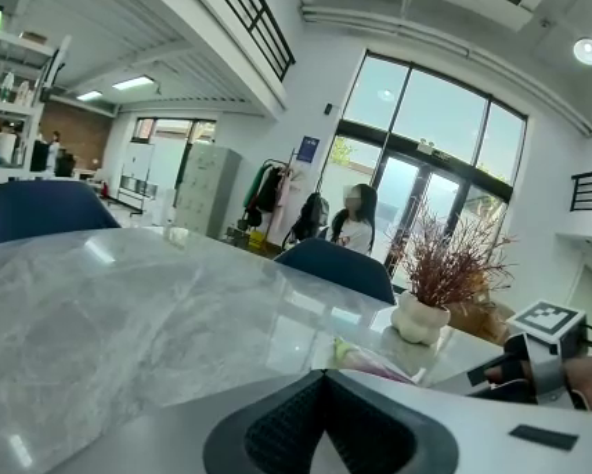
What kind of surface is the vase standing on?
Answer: It stands on a glossy grey table with a marble-like pattern.
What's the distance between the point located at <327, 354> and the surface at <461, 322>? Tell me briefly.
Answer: roughly 3.26 metres
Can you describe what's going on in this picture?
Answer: A gripper is held over a shiny grey marble-patterned table, with a pale vase of dried reddish-brown branches and dark blue chairs around it. Behind the table is a bright, high-ceilinged room with tall windows, glass doors, a rack of clothes and a locker cabinet. A person with long dark hair is near the doors.
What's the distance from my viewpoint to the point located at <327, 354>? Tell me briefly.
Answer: The depth is 0.24 metres.
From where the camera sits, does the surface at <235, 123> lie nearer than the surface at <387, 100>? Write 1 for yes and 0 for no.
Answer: 0
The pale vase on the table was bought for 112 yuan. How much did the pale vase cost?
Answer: 112 yuan
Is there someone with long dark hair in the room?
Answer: Yes, near the glass doors.
